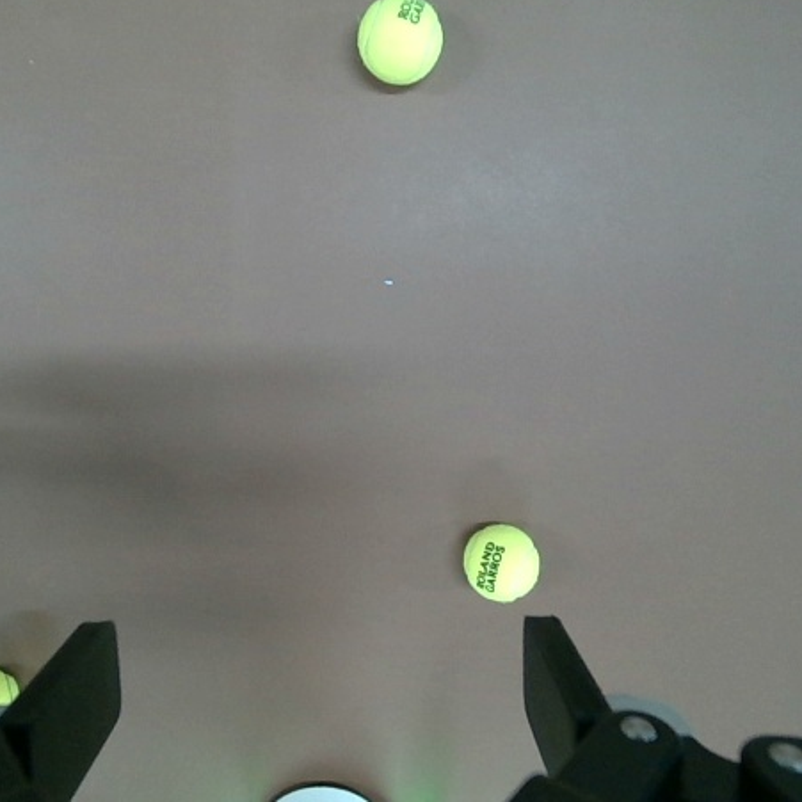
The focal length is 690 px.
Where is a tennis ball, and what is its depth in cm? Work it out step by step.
Location: (401, 29)
Endpoints: (358, 38), (441, 38)
Span in pixels = 441 - 358 = 83 px
Real span ≈ 6.6 cm
Depth = focal length * real span / span in pixels = 690 * 6.6 / 83 = 54.9 cm
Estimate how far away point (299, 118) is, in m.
0.599
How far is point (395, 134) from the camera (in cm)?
60.1
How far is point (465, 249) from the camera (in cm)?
61.7
